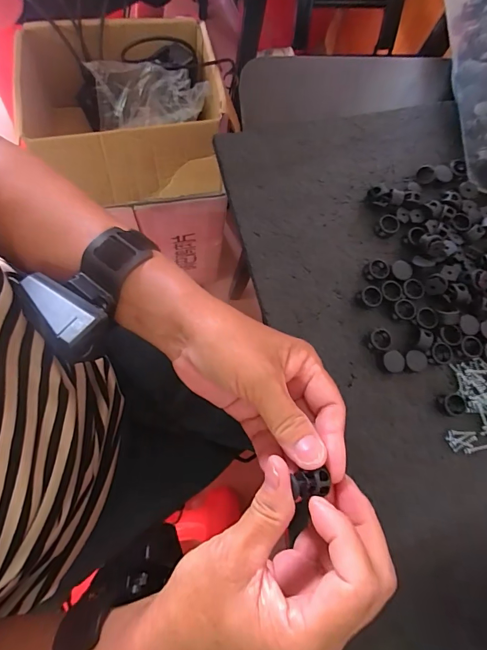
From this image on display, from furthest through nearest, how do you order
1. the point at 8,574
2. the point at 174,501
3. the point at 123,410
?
the point at 174,501
the point at 123,410
the point at 8,574

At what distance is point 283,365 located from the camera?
0.790ft

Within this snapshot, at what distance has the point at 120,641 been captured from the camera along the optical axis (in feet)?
0.712

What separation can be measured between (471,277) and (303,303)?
13.2 cm

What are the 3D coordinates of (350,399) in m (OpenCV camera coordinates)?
(0.079, 0.054, 0.297)

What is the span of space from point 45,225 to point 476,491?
1.166 feet

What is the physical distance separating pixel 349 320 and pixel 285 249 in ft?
0.248

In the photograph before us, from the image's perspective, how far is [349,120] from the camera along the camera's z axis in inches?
13.59

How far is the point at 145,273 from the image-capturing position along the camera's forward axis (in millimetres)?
248

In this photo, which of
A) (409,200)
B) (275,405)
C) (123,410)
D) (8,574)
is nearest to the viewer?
(275,405)

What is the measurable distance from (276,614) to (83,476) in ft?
0.700

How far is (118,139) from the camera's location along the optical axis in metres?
0.500

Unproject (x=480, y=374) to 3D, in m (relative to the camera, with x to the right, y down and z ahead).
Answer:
(0.181, 0.036, 0.310)

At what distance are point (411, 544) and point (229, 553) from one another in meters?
0.142

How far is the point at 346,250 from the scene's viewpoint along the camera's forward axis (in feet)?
1.055

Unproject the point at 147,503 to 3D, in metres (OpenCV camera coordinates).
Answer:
(-0.104, 0.188, 0.424)

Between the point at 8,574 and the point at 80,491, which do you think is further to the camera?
the point at 80,491

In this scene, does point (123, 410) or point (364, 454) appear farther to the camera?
point (123, 410)

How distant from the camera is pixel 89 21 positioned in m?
0.548

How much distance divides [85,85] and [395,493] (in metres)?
0.708

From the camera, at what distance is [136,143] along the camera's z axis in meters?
0.509

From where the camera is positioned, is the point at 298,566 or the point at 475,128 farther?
the point at 475,128

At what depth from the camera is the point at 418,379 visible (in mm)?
305
